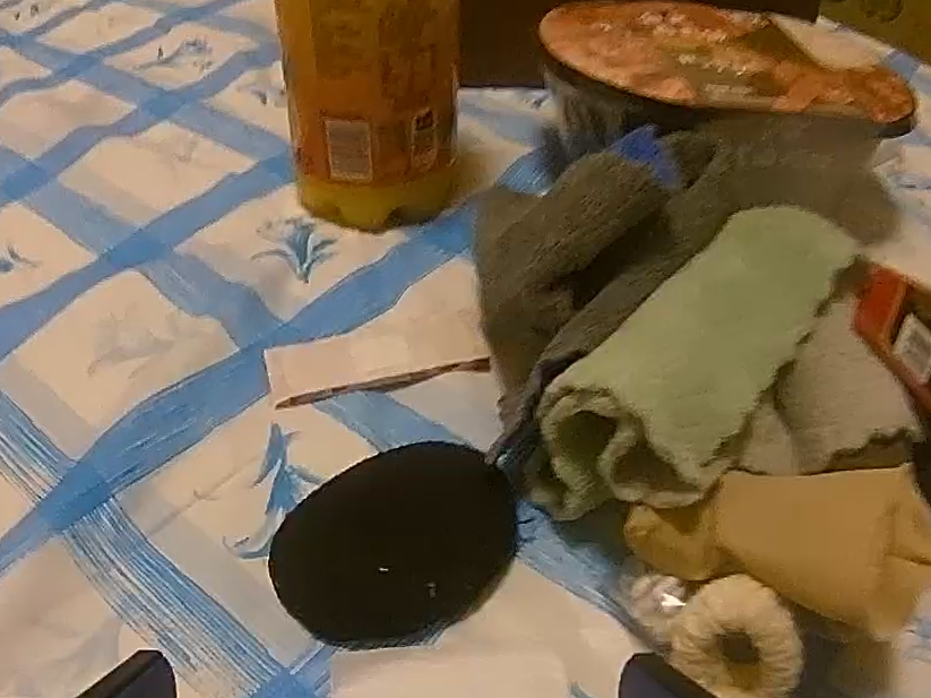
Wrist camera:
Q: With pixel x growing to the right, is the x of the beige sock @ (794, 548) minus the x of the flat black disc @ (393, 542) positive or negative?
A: positive
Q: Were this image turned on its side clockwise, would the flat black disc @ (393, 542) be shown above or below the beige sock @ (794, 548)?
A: above
